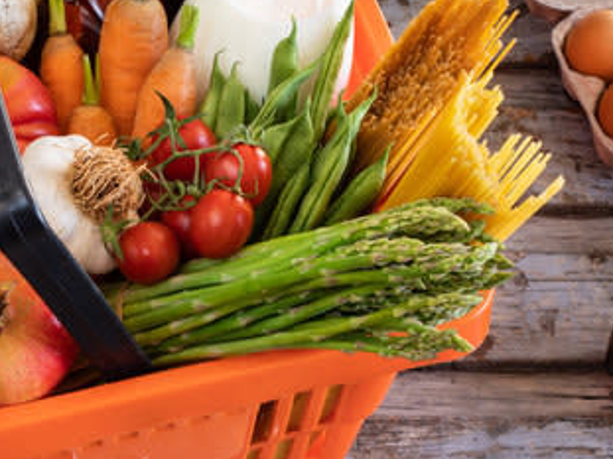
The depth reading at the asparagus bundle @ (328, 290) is 78.0 centimetres.
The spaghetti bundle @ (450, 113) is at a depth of 75.6 centimetres.
